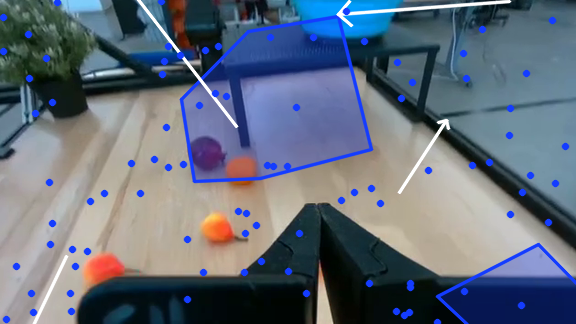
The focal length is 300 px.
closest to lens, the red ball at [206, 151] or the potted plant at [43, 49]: red ball
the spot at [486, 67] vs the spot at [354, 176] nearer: spot at [354, 176]
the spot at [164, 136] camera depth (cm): 52.0
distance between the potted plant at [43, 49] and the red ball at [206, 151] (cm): 34.5
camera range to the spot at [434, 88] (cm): 272.3
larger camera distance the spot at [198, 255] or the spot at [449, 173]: spot at [449, 173]
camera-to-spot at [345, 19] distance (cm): 42.1
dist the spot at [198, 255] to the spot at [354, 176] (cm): 22.5
